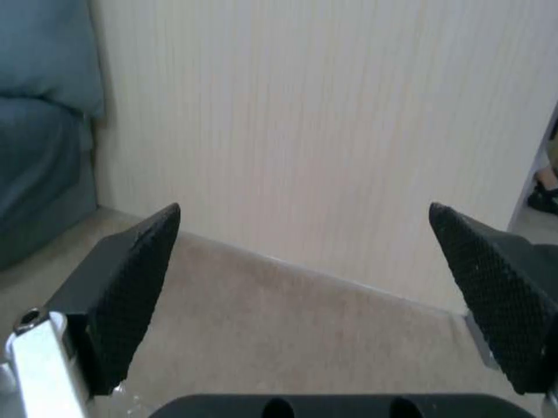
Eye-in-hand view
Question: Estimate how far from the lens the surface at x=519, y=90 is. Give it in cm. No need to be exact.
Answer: Roughly 59cm from the viewpoint.

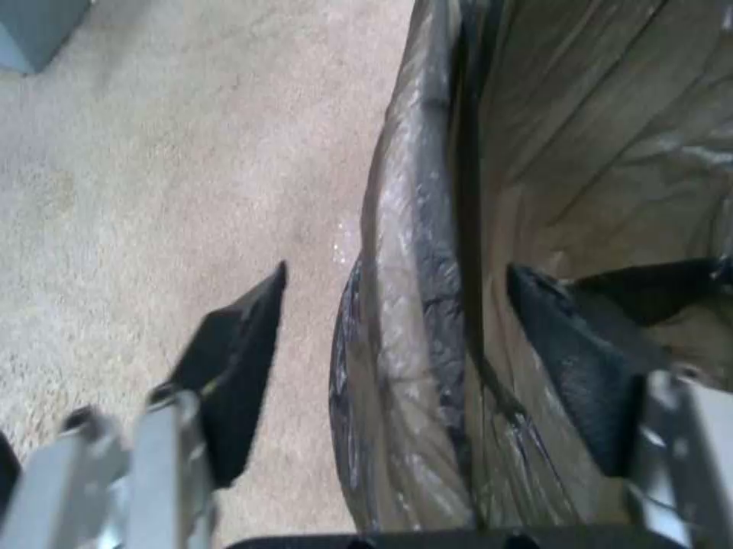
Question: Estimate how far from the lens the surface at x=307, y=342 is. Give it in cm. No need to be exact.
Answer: Roughly 35cm from the viewpoint.

